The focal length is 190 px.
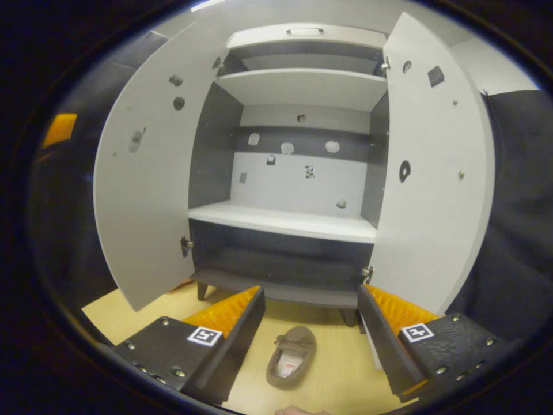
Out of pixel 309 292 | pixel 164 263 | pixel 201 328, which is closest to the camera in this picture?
pixel 201 328

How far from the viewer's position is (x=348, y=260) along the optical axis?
61.0 centimetres

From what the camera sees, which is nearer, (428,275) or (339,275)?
(428,275)

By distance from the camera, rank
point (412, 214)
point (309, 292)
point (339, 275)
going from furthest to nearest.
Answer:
point (339, 275)
point (309, 292)
point (412, 214)

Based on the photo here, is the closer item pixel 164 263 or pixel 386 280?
pixel 386 280

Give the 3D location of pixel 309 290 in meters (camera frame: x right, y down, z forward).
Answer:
(0.079, 0.246, 0.431)

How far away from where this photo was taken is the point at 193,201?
494 mm

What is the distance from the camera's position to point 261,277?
49.4 centimetres

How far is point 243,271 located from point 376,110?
2.336 ft

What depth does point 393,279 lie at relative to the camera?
0.217m

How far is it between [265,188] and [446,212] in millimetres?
612

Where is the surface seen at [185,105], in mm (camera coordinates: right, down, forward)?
(-232, -274, 341)

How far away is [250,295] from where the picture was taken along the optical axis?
5.07 inches

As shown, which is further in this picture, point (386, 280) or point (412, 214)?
point (386, 280)

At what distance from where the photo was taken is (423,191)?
174 millimetres

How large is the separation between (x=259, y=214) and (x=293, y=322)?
37.0 cm

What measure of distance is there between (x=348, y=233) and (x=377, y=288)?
0.269 meters

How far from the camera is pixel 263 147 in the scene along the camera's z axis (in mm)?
669

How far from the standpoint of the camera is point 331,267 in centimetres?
55.7

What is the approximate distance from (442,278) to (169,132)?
52.4 cm

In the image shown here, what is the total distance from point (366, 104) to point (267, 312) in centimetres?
81.2

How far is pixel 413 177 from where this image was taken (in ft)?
0.665

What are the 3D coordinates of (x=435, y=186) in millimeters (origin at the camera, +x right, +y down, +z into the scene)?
(175, -29, 149)
